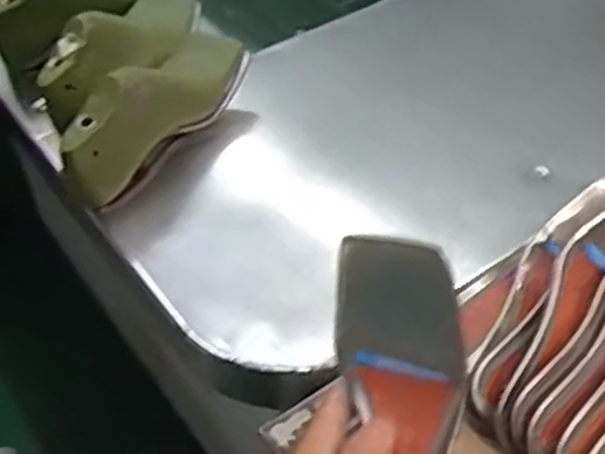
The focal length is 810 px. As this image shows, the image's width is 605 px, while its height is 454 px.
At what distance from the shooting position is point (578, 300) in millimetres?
563

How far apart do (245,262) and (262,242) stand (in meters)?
0.024

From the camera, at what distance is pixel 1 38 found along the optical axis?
0.869 m

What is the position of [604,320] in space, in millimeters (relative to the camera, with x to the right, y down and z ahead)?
(210, 65, 550)

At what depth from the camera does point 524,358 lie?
1.756 ft

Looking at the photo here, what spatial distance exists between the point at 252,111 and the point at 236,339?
1.039 feet

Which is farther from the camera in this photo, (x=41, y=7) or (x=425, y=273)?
(x=41, y=7)

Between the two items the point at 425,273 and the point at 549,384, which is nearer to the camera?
the point at 425,273

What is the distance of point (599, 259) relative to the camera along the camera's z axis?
1.927ft

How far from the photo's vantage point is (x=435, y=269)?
0.460 meters

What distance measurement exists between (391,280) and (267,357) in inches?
6.26

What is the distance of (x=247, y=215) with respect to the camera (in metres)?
0.715

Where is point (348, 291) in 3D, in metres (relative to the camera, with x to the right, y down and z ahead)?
(0.028, 0.039, 0.481)

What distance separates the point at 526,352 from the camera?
1.766 ft

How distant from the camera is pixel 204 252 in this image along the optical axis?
69.6 centimetres

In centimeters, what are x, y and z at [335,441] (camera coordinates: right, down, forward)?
(1.9, 12.2, 45.8)

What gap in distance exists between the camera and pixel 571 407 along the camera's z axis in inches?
20.19

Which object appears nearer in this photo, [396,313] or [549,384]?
[396,313]

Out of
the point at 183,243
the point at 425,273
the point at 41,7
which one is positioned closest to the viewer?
the point at 425,273

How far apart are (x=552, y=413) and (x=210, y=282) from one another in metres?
0.292

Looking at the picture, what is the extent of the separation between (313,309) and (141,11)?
0.452 metres

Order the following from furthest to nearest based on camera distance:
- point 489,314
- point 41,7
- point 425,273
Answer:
point 41,7 → point 489,314 → point 425,273

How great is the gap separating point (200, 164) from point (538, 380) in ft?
1.348
